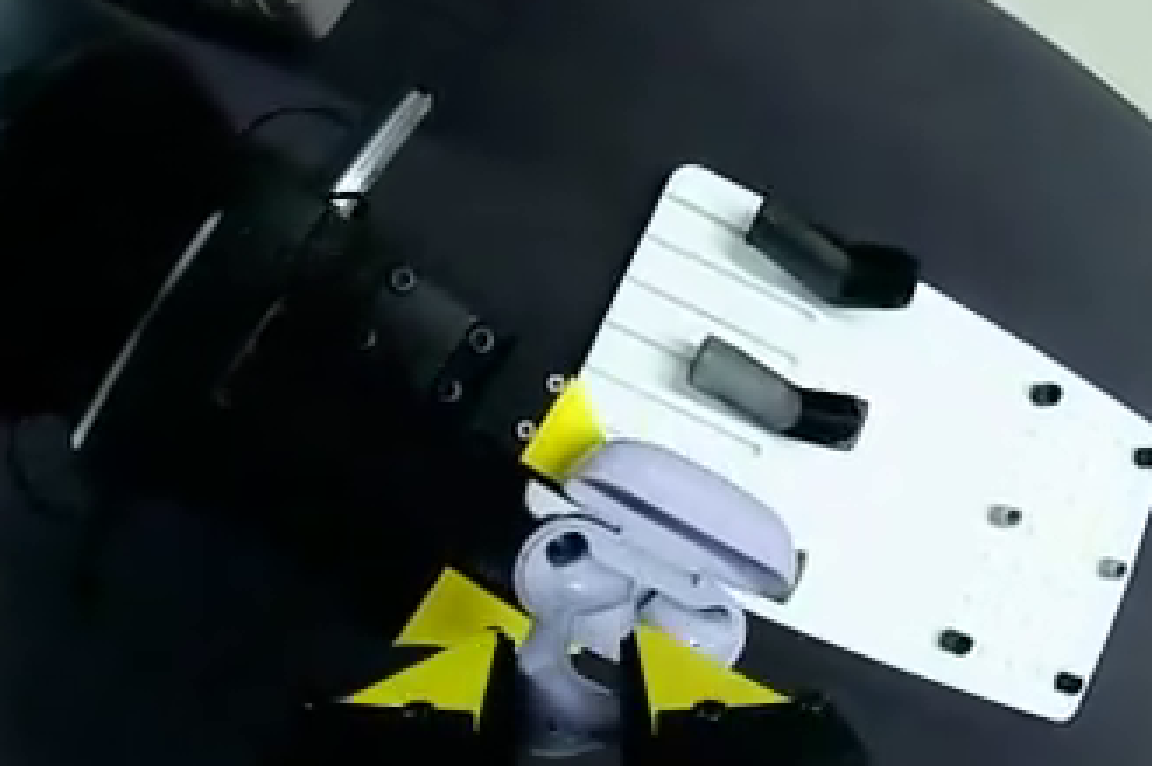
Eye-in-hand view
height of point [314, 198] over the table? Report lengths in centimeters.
15.3 cm
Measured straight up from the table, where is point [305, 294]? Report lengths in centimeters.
15.2 cm
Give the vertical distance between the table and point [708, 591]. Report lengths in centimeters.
14.9 cm
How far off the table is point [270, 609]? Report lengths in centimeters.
0.0 cm
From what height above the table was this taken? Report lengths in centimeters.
29.3 cm
